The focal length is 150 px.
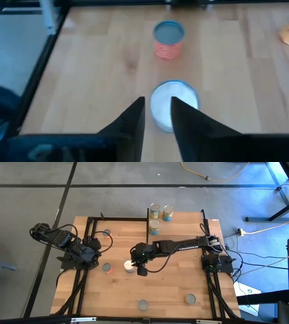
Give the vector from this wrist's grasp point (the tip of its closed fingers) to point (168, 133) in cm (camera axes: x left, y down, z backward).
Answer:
(-3.5, 8.2, -16.2)

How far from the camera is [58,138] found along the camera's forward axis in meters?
0.034

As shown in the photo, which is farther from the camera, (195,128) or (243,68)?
(243,68)

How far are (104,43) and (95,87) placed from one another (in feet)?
0.394

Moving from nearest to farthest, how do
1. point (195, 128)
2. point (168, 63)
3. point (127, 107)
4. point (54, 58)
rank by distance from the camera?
1. point (195, 128)
2. point (127, 107)
3. point (168, 63)
4. point (54, 58)

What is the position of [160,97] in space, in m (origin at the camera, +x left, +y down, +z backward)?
(-0.024, 0.024, -0.203)

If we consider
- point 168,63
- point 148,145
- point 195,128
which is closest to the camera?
point 195,128

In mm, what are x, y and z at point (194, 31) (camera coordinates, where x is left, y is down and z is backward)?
(-124, -119, -359)

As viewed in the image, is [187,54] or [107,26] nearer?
[187,54]

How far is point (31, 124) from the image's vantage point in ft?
1.011

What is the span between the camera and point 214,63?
0.319 metres

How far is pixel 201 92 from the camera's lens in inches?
11.66

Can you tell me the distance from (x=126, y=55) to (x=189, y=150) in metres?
0.300

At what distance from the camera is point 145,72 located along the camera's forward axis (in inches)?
12.92

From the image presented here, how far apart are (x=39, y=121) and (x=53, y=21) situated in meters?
0.269

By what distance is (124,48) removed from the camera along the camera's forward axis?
36.1 centimetres

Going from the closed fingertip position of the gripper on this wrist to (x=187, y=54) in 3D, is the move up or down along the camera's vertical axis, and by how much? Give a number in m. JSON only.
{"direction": "up", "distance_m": 0.077}

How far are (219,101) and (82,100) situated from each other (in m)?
0.282

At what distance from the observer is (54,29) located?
0.403 meters

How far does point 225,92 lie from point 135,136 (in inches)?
11.16

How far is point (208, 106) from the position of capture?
0.283m

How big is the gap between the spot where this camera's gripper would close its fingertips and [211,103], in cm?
21.5

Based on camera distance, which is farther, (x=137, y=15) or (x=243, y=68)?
(x=137, y=15)

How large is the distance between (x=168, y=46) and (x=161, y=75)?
0.065m

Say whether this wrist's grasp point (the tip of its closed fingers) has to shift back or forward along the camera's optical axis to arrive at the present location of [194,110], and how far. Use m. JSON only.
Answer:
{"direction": "back", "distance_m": 0.026}

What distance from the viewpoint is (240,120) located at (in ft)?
0.873

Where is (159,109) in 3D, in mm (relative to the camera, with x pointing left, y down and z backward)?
(-21, 40, -196)
